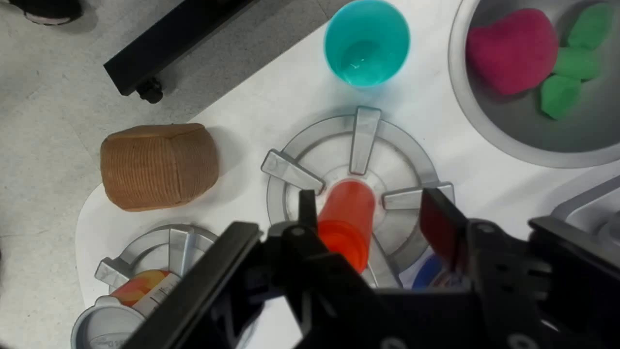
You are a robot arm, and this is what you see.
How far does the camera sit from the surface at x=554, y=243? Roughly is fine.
About 0.11 metres from the camera.
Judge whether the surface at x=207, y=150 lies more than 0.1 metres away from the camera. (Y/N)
Y
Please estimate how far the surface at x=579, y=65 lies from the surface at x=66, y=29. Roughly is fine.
Just about 0.95 metres.
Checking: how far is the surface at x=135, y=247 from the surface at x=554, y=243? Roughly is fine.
Roughly 0.30 metres in a straight line.
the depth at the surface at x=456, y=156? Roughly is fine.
Close to 0.27 metres.
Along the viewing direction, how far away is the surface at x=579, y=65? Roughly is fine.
0.28 metres.
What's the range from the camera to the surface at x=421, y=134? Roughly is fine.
It's about 0.27 metres away.
